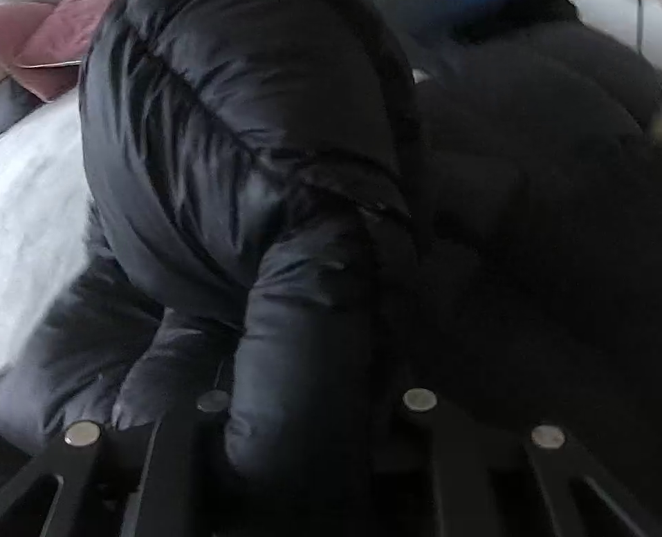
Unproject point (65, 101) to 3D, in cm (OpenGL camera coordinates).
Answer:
(-72.3, 43.6, -92.6)

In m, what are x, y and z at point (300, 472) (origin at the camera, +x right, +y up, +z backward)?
(-0.006, -0.044, -0.083)

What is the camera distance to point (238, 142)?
0.108 metres

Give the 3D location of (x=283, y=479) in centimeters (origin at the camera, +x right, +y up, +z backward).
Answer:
(-1.0, -4.5, -8.3)

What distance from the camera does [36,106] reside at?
97.8cm

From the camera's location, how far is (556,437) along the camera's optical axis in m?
0.079

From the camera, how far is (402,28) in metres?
0.483

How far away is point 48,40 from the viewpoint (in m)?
0.909

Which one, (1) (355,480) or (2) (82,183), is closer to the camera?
(1) (355,480)

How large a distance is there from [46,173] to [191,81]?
0.727 metres

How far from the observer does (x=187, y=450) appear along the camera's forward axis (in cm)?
7.8

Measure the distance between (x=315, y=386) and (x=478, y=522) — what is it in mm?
44

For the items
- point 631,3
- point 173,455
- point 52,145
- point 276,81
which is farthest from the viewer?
point 631,3

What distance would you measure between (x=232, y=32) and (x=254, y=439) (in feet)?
0.349

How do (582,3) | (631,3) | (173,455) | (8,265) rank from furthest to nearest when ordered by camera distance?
(582,3) → (631,3) → (8,265) → (173,455)

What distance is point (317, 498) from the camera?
0.271 ft

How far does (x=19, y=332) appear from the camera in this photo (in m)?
0.385

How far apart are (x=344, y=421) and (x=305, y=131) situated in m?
0.070

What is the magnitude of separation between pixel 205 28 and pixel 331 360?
0.097m

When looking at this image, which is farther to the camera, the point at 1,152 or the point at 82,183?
the point at 1,152

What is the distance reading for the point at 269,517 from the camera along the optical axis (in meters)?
0.081

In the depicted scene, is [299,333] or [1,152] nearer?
[299,333]

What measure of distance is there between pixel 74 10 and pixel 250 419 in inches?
55.40
